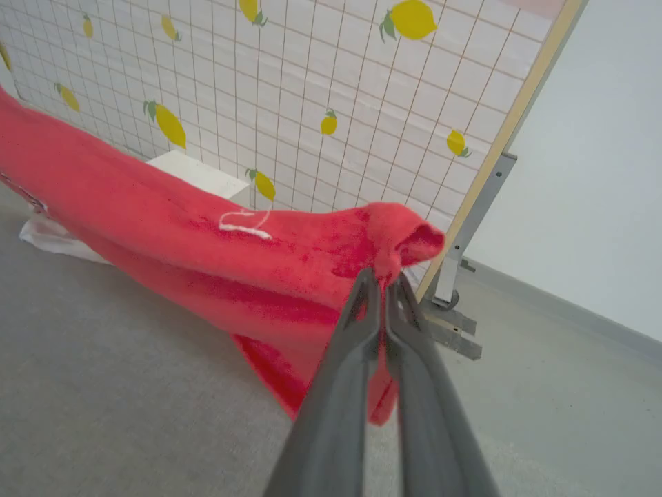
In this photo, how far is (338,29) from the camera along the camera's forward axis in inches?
21.31

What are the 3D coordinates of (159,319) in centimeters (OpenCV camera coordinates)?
(-14.0, 5.9, 29.7)

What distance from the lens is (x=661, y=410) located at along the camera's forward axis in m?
0.70

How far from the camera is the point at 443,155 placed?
1.896ft

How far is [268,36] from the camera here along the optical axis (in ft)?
1.97

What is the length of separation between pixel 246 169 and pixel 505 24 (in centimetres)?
57.4

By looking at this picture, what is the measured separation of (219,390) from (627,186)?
78.7 cm

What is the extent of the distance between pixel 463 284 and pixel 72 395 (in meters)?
0.86

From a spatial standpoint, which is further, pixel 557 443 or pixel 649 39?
pixel 557 443

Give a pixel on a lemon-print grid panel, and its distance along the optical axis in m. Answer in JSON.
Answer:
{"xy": [356, 76], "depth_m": 0.570}

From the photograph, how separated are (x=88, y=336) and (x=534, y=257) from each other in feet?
2.79

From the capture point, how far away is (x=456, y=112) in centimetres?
53.0

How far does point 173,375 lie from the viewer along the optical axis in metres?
0.26

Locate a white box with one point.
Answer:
(201, 176)

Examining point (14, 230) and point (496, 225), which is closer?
point (14, 230)

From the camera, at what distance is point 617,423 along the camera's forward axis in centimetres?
66.8

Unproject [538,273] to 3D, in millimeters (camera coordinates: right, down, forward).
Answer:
(519, 62, 803)

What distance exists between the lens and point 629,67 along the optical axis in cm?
50.9

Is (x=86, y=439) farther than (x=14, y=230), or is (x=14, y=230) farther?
(x=14, y=230)
